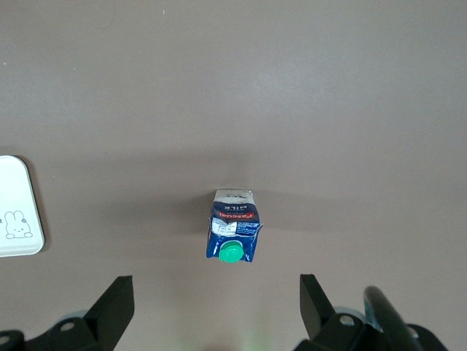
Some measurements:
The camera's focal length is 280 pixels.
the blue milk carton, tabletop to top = 20.8 cm
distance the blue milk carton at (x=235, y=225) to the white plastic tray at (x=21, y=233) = 52.1 cm
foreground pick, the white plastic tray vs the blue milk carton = the blue milk carton
